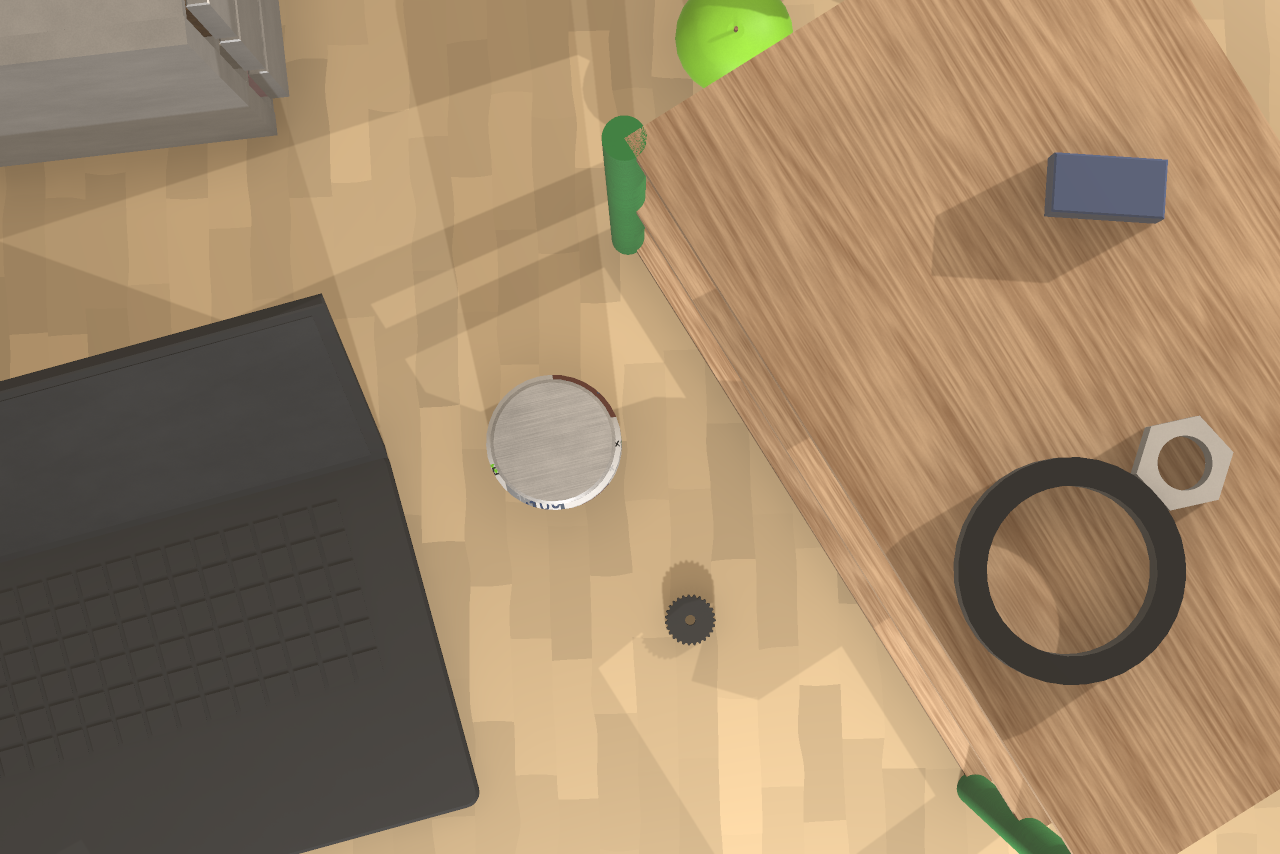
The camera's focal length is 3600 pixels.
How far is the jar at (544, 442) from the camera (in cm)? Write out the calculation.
Actual size ~ 8.0 cm
Opposite edges: (486, 442), (621, 442)
Apparent size = 621 - 486 = 135 px
Distance = focal length * actual size / apparent size = 3600 * 8.0 / 135 = 213.3 cm
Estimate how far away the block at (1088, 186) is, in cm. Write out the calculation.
Actual size ~ 5.3 cm
Opposite edges: (1046, 184), (1165, 191)
Apparent size = sqrt((1165 - 1046)**2 + (191 - 184)**2) = 119 px
Distance = focal length * actual size / apparent size = 3600 * 5.3 / 119 = 160.3 cm
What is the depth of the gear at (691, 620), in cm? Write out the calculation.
Actual size ~ 3.0 cm
Opposite edges: (666, 615), (714, 625)
Apparent size = sqrt((714 - 666)**2 + (625 - 615)**2) = 49 px
Distance = focal length * actual size / apparent size = 3600 * 3.0 / 49 = 220.4 cm
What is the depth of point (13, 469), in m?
2.137
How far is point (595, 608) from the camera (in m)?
2.252
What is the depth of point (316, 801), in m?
2.237
